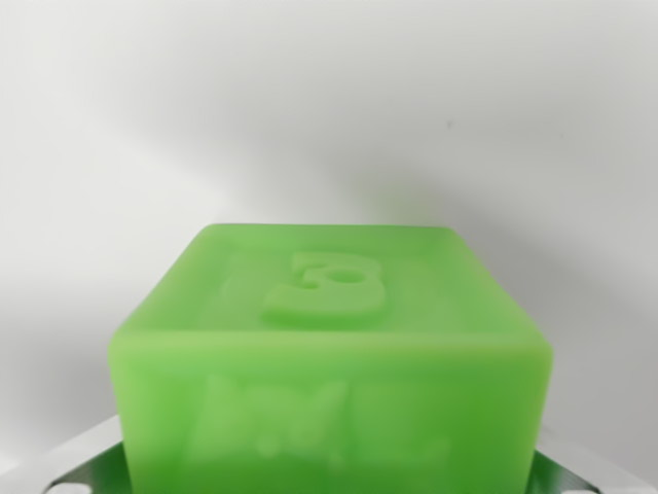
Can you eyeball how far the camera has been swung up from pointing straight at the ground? approximately 16°
